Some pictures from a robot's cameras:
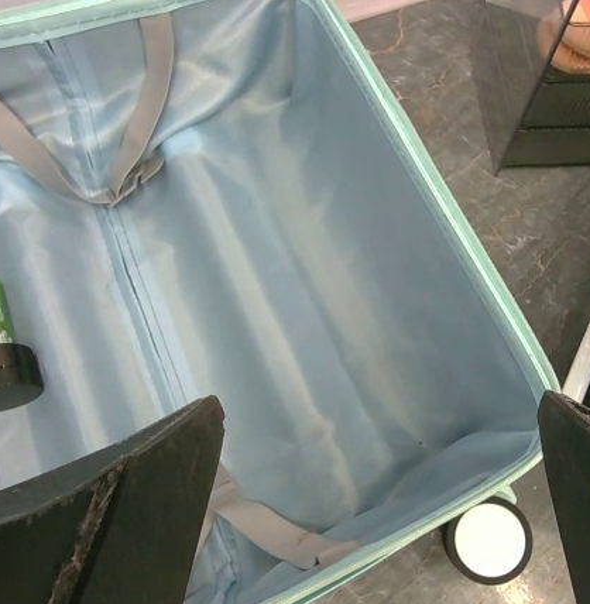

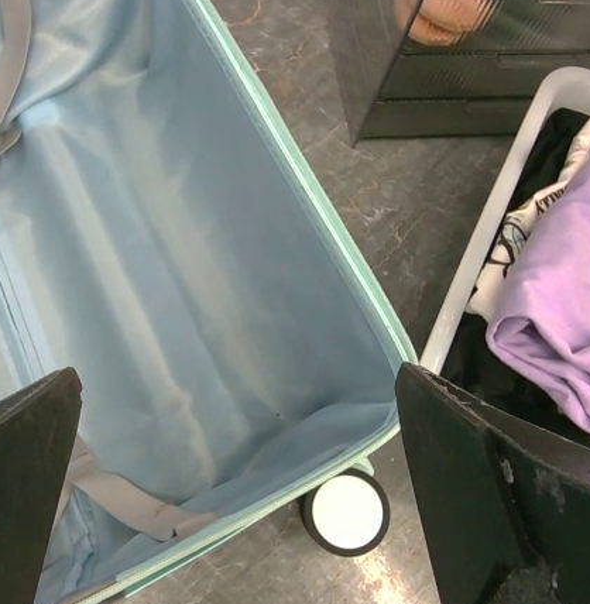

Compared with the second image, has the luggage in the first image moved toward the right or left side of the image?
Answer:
right
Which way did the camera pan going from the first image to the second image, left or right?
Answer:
right
